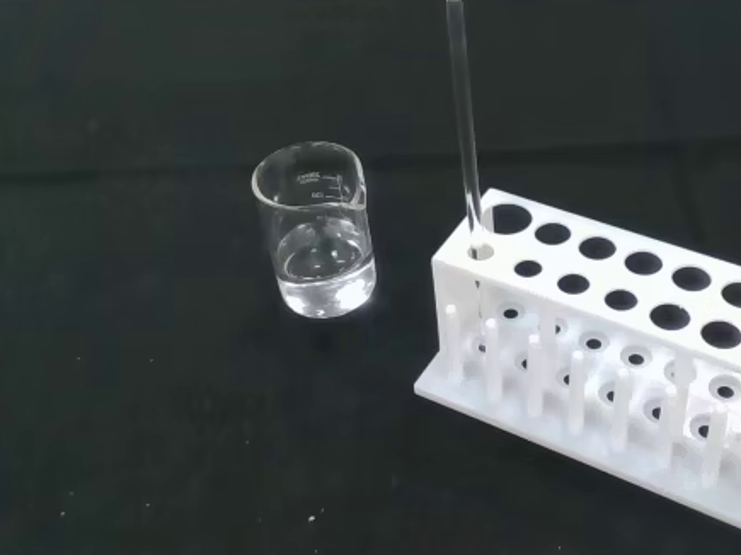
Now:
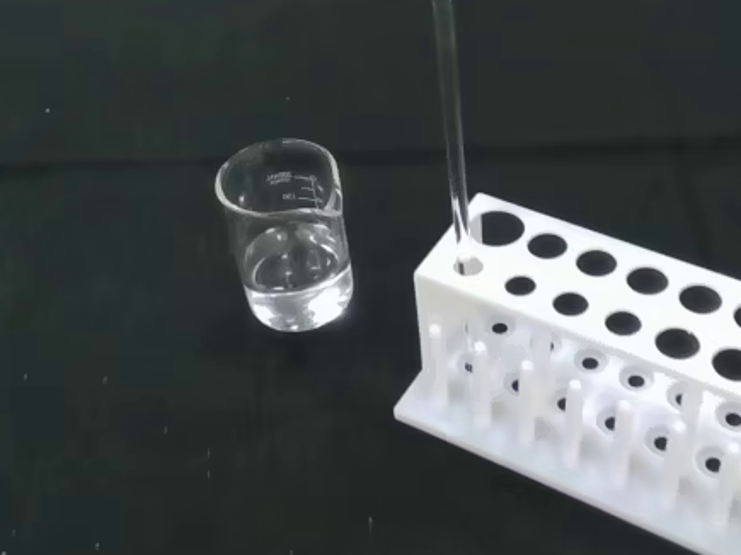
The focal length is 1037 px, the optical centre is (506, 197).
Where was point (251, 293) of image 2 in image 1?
[283, 284]
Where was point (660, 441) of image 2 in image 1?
[656, 411]
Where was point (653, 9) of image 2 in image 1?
[654, 24]
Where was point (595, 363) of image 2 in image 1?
[598, 343]
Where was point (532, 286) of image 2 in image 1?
[538, 269]
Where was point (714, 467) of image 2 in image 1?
[705, 432]
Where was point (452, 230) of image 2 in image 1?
[466, 221]
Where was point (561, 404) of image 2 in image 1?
[566, 379]
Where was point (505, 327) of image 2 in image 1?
[515, 313]
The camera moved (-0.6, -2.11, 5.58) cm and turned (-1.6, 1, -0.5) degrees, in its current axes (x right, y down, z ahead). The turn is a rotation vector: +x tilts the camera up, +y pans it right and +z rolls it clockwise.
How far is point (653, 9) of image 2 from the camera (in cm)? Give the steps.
Same point in image 1: (654, 24)
Lens distortion: small
With the camera's turn undone = (654, 24) rotated by (1.6, -1, 0.5) degrees = (638, -4)
Shift in x = 638 − 653 = -15 px
Pixels from centre = 638 − 506 = 132 px
Depth = (focal length × move right − pixels from centre × move ahead) ÷ shift = (1037 × (-0.6) − 132 × 5.58) ÷ (-15) = (-622.2 − 736.56) ÷ (-15) = -1358.76 ÷ (-15) = 90.6 cm
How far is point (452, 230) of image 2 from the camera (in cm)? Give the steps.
Same point in image 1: (466, 221)
Lens distortion: small
With the camera's turn undone = (466, 221) rotated by (1.6, -1, 0.5) degrees = (448, 192)
Shift in y = 192 − 230 = -38 px
Pixels from centre = 192 − 197 = -5 px
Depth = (focal length × move down − pixels from centre × move ahead) ÷ shift = (1037 × (-2.11) − (-5) × 5.58) ÷ (-38) = (-2188.07 − (-27.9)) ÷ (-38) = -2160.17 ÷ (-38) = 56.8 cm
